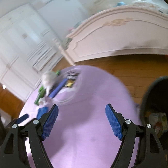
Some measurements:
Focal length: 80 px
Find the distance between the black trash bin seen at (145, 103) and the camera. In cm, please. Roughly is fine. approximately 20 cm
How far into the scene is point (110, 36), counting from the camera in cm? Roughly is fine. approximately 74 cm
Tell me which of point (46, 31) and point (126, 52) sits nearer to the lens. point (126, 52)
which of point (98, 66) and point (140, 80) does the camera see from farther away point (98, 66)
